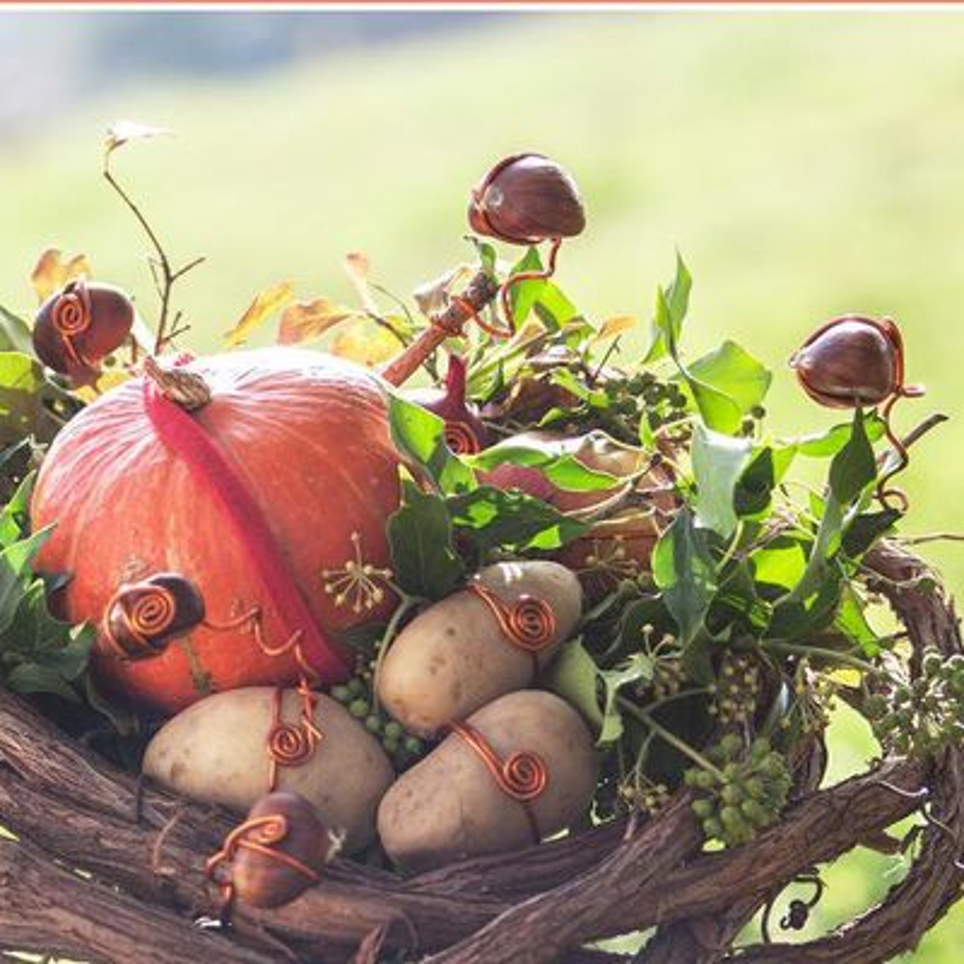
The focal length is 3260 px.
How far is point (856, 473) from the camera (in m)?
0.996
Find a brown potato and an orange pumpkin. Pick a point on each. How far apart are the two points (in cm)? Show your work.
Brown potato: at (244, 760), depth: about 100.0 cm
Orange pumpkin: at (225, 524), depth: about 103.3 cm
Gap in the image plane: about 7.2 cm
Depth gap = 103.3 - 100.0 = 3.3 cm
Total distance = sqrt(gap in the image plane^2 + depth gap^2) = sqrt(7.2^2 + 3.3^2) = 7.9 cm
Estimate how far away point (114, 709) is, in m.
1.053
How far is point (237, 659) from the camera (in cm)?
103.3
